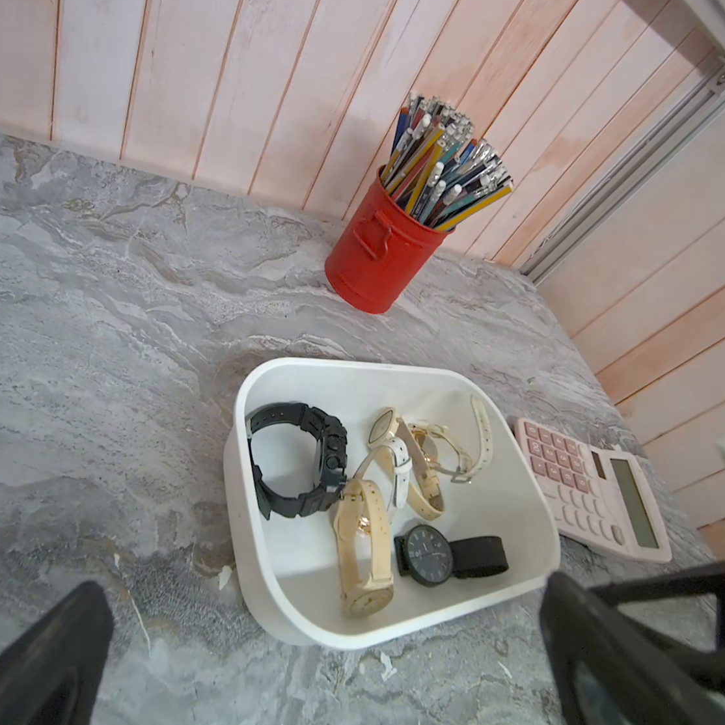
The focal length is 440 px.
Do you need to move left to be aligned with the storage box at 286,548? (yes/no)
yes
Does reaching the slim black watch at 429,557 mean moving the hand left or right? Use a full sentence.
To bring the tool in line with the slim black watch at 429,557, nudge it right.
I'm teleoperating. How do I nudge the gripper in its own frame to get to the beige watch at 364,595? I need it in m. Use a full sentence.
In the end effector's own frame, reaching the beige watch at 364,595 takes a move of 0.023 meters to the right, 0.155 meters down and 0.110 meters forward.
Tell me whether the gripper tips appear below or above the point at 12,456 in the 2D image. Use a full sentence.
In the 2D image, the gripper tips are below the point at 12,456.
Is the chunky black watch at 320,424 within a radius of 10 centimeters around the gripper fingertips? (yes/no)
no
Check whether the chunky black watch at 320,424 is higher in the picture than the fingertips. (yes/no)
Yes.
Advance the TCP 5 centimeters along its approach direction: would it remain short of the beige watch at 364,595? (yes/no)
yes
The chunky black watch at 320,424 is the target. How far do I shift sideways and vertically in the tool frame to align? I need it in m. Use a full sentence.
Aligning the claw with the chunky black watch at 320,424 in the gripper's own frame takes 0.003 meters to the left and 0.101 meters down.
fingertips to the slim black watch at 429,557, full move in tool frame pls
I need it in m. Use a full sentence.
The TCP reaches the slim black watch at 429,557 after a tool-frame translation of 0.076 meters to the right, 0.183 meters down and 0.157 meters forward.
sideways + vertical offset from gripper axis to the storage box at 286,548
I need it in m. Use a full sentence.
To center the storage box at 286,548 on the tool axis, the gripper moves 0.025 meters to the left and 0.150 meters down.
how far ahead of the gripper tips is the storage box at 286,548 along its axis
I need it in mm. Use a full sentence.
For the fingertips to be even with the storage box at 286,548, the arm must advance 137 millimeters.
